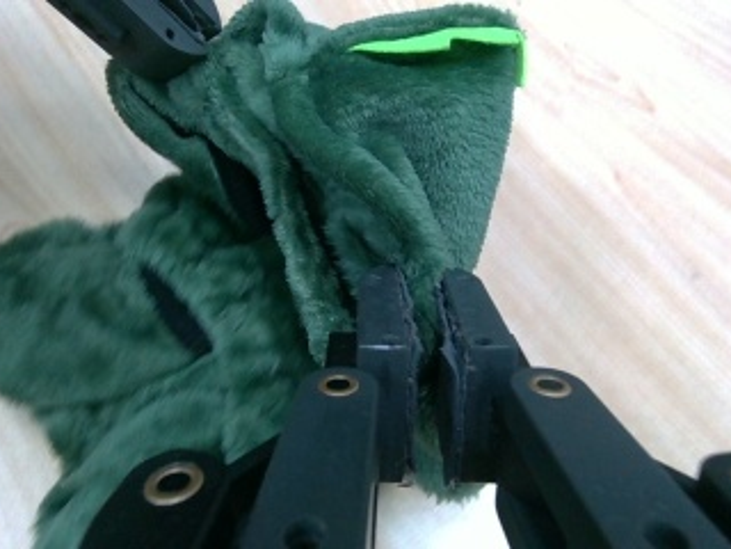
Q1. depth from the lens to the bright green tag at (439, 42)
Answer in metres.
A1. 0.115 metres

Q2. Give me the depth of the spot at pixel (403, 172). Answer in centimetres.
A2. 11.6 centimetres

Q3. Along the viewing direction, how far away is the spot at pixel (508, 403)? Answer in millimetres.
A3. 70 millimetres

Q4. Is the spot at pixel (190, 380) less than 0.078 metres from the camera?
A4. no

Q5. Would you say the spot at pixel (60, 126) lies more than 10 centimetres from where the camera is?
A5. yes

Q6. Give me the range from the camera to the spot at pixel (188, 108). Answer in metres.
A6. 0.140 metres

